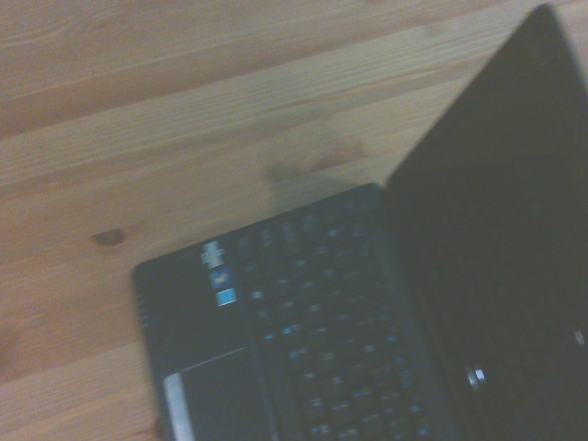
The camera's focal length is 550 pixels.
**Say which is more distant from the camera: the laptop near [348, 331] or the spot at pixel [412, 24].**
the spot at pixel [412, 24]

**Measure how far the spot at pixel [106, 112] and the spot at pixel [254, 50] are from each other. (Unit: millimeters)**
133 millimeters

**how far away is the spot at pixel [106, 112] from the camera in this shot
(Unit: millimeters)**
458 millimeters

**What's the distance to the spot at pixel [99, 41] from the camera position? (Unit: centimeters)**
47.7 centimeters

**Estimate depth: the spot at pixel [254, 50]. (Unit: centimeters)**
47.4 centimeters

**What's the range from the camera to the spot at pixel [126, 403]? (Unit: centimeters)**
39.6 centimeters

